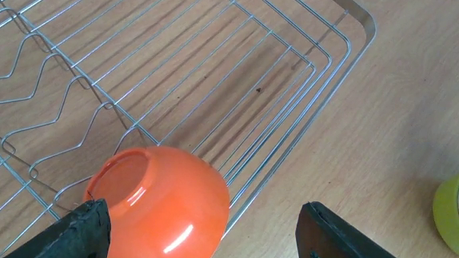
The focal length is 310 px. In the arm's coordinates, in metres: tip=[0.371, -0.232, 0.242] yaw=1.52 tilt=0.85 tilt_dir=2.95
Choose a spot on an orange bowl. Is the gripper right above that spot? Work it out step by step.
Orange bowl: pixel (166, 197)
Where the gripper would land: (175, 225)
Offset right in the image ≈ -0.006 m
Offset up in the image ≈ 0.017 m
Image right, in the arm's axes = (cos(yaw), sin(yaw)) = (cos(1.52), sin(1.52)) = (0.051, 0.999)
Image up, in the arm's axes = (-sin(yaw), cos(yaw)) = (-0.999, 0.051)
Move = offset right × image right + offset up × image up = -0.006 × (0.051, 0.999) + 0.017 × (-0.999, 0.051) = (-0.017, -0.005) m
Target = tip + move = (0.371, -0.232) + (-0.017, -0.005) = (0.354, -0.237) m
Distance to move = √((-0.017)² + (-0.005)²) = 0.018 m
Lined up (within 0.02 m)? 0.018 < 0.02, so yes
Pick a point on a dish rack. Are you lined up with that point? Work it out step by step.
Dish rack: pixel (150, 33)
Where the gripper would land: (175, 225)
Offset right in the image ≈ -0.031 m
Offset up in the image ≈ 0.219 m
Image right, in the arm's axes = (cos(yaw), sin(yaw)) = (cos(1.52), sin(1.52)) = (0.051, 0.999)
Image up, in the arm's axes = (-sin(yaw), cos(yaw)) = (-0.999, 0.051)
Move = offset right × image right + offset up × image up = -0.031 × (0.051, 0.999) + 0.219 × (-0.999, 0.051) = (-0.220, -0.020) m
Target = tip + move = (0.371, -0.232) + (-0.220, -0.020) = (0.151, -0.252) m
Distance to move = √((-0.220)² + (-0.020)²) = 0.221 m
Lined up (within 0.02 m)? 0.221 ≥ 0.02, so no
